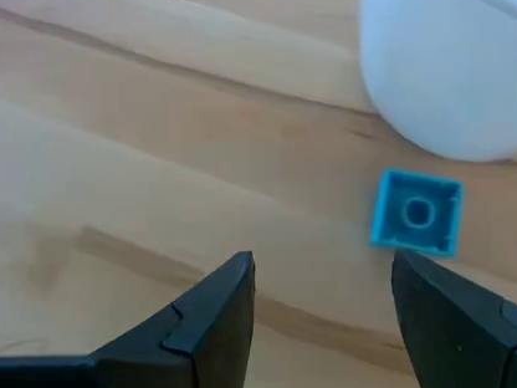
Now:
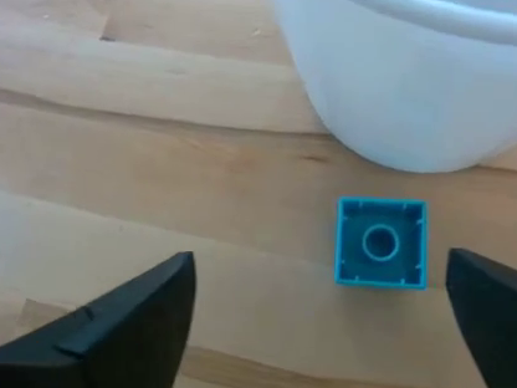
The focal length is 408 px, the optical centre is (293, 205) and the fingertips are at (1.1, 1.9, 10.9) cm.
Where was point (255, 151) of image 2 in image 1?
[308, 120]
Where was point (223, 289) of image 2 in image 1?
[264, 237]
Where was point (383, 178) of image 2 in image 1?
[421, 159]
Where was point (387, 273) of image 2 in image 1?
[421, 239]
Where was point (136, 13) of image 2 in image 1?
out of view
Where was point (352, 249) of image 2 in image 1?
[392, 214]
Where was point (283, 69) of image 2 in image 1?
[344, 50]
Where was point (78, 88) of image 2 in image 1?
[150, 39]
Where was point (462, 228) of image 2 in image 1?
[487, 211]
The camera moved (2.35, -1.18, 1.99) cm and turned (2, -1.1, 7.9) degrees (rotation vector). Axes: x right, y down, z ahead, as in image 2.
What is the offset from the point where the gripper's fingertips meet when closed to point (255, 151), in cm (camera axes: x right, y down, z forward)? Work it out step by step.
Same point in image 1: (308, 120)
Lens distortion: small
Without the rotation = (308, 120) rotated by (-2, 1.1, -7.9) degrees = (305, 133)
Disparity in x = 305 − 255 = 50 px
Pixels from centre = 305 − 293 = 12 px
Depth = (focal length × move right − pixels from centre × move ahead) ÷ disparity = (408 × 2.35 − 12 × 1.99) ÷ 50 = (958.8 − 23.88) ÷ 50 = 934.92 ÷ 50 = 18.7 cm
Right of the camera = (x − centre x) × depth ÷ focal length = (255 − 293) × 18.7 ÷ 408 = -1.7 cm
Down from the camera = (y − centre y) × depth ÷ focal length = (151 − 205) × 18.7 ÷ 408 = -2.5 cm
Offset = (right, down, depth) − fingertips = (-1.7, -2.5, 18.7) − (1.1, 1.9, 10.9) = (-2.8, -4.4, 7.8) cm
Would the fingertips close on that exact spot? no
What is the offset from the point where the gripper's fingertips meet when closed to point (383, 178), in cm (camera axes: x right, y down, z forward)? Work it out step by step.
Same point in image 1: (421, 159)
Lens distortion: small
Without the rotation = (421, 159) rotated by (-2, 1.1, -7.9) degrees = (422, 155)
Disparity in x = 422 − 383 = 39 px
Pixels from centre = 422 − 293 = 129 px
Depth = (focal length × move right − pixels from centre × move ahead) ÷ disparity = (408 × 2.35 − 129 × 1.99) ÷ 39 = (958.8 − 256.71) ÷ 39 = 702.09 ÷ 39 = 18.0 cm
Right of the camera = (x − centre x) × depth ÷ focal length = (383 − 293) × 18.0 ÷ 408 = 4.0 cm
Down from the camera = (y − centre y) × depth ÷ focal length = (178 − 205) × 18.0 ÷ 408 = -1.2 cm
Offset = (right, down, depth) − fingertips = (4.0, -1.2, 18.0) − (1.1, 1.9, 10.9) = (2.9, -3.1, 7.1) cm
Would the fingertips close on that exact spot? no
